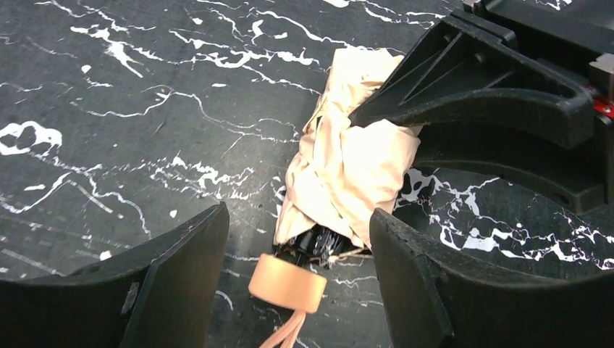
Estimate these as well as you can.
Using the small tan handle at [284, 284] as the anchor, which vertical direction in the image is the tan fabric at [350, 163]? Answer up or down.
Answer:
up
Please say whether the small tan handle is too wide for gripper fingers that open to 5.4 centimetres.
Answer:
no
